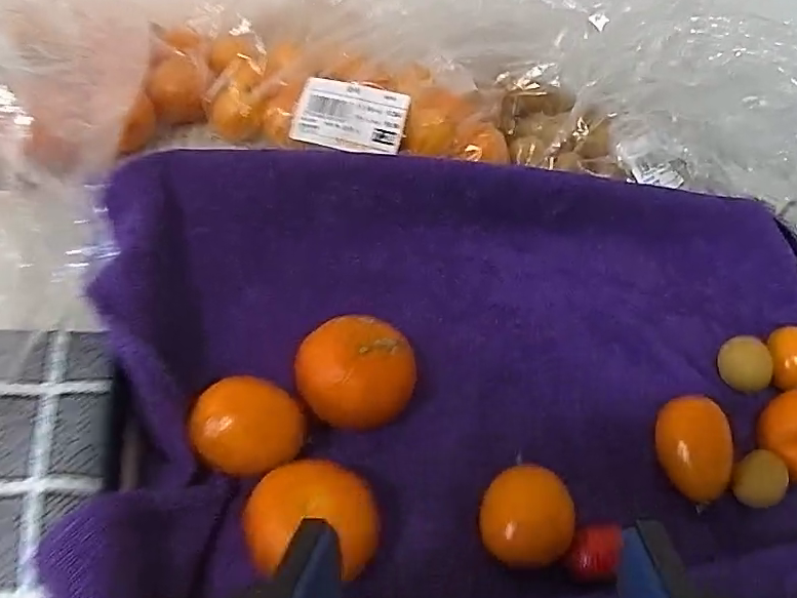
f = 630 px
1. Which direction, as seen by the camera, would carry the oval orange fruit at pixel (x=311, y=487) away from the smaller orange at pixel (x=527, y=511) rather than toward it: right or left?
left
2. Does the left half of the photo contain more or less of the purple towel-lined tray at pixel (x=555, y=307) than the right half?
less
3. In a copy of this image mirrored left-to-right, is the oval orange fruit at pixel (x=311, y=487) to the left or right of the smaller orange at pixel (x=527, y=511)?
right
